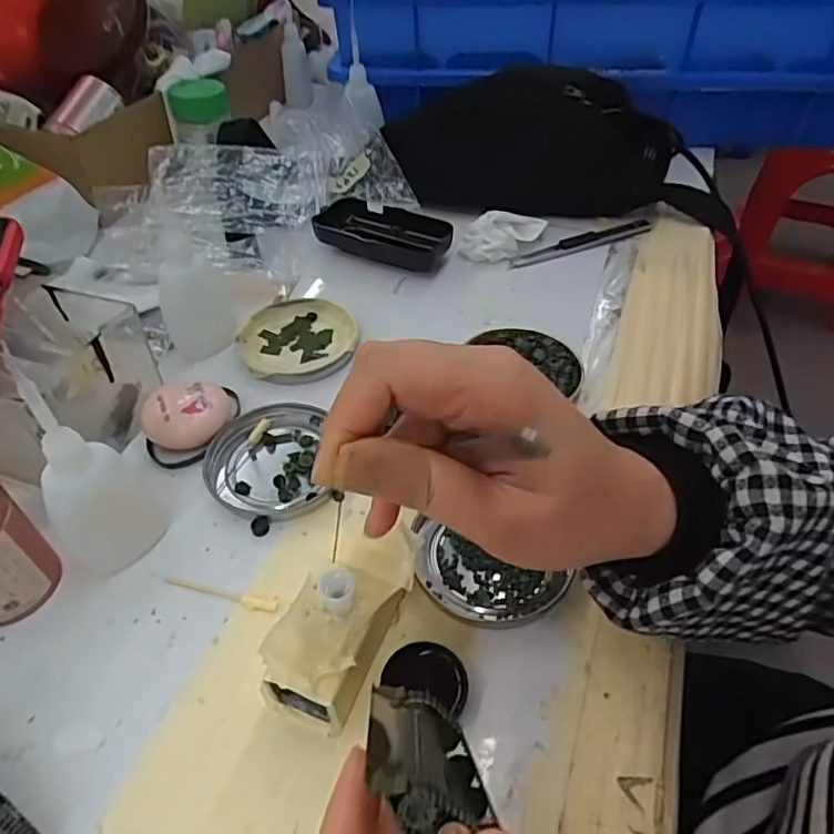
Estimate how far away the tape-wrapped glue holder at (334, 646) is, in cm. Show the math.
Edge pixels: (399, 525), (304, 721)
Real size ≈ 9.2 cm
Apparent size = √((399 − 304)² + (721 − 525)²) = 218 px
Focal length ≈ 630 px
Depth = focal length × real size / apparent size = 630 × 9.2 / 218 = 26.6 cm
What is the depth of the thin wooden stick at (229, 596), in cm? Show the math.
Edge pixels: (166, 582), (278, 606)
Real size ≈ 5.5 cm
Apparent size = √((278 − 166)² + (606 − 582)²) = 115 px
Depth = focal length × real size / apparent size = 630 × 5.5 / 115 = 30.1 cm
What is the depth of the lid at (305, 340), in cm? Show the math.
Edge pixels: (236, 340), (359, 340)
Real size ≈ 8.3 cm
Apparent size = 359 − 236 = 123 px
Depth = focal length × real size / apparent size = 630 × 8.3 / 123 = 42.5 cm
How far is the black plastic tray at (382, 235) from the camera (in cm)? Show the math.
Edge pixels: (313, 217), (446, 253)
Real size ≈ 11.1 cm
Apparent size = √((446 − 313)² + (253 − 217)²) = 138 px
Depth = focal length × real size / apparent size = 630 × 11.1 / 138 = 50.7 cm
